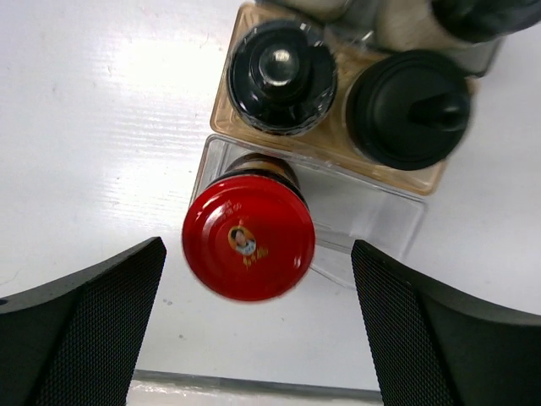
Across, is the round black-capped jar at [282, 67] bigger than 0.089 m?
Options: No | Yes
No
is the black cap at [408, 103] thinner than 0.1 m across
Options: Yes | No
Yes
